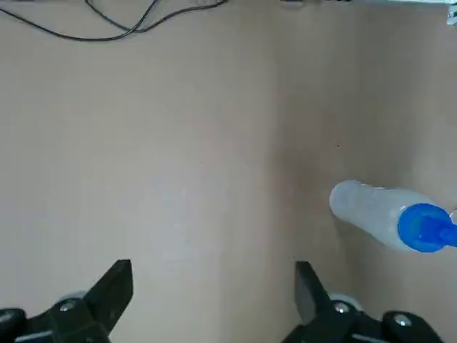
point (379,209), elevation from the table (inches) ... 7.2
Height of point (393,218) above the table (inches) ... 8.4
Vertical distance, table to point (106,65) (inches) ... 0.0
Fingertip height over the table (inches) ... 17.1
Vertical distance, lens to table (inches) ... 23.2
